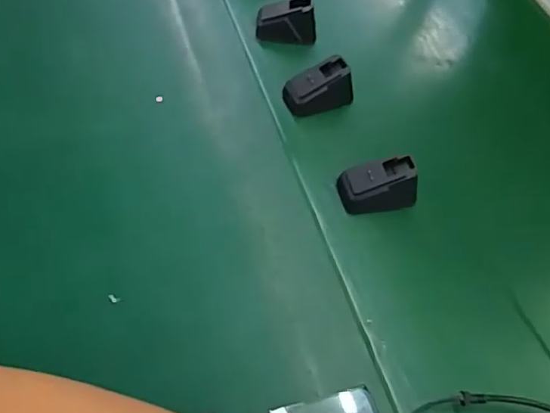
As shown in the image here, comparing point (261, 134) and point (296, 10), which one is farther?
point (296, 10)

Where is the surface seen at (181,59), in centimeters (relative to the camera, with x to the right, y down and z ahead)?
(-9.9, -15.6, 54.9)

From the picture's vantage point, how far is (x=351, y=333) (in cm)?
41.5

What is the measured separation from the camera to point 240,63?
0.547 meters

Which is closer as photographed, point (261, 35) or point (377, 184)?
point (377, 184)

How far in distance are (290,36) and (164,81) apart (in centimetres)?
15.9

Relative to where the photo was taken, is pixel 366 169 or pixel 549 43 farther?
pixel 549 43

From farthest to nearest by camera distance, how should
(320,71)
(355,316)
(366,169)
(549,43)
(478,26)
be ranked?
(478,26) → (549,43) → (320,71) → (366,169) → (355,316)

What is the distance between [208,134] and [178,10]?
0.187 m

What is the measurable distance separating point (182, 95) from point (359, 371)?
1.021 ft

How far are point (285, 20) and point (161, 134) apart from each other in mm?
199

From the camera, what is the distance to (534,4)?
642 mm

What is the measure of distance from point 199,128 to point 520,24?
40.9 cm

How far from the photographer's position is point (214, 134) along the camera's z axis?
19.82 inches

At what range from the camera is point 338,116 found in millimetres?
554

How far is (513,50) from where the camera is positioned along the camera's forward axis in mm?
611

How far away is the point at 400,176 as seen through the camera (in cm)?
46.3

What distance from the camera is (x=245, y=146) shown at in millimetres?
501

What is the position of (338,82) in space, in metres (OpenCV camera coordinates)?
(0.064, -0.124, 0.528)

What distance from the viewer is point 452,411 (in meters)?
0.404

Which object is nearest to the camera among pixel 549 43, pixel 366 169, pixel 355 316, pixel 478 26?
pixel 355 316

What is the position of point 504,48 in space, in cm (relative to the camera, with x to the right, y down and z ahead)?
(26.3, -18.3, 62.1)

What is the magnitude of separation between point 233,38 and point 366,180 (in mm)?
223
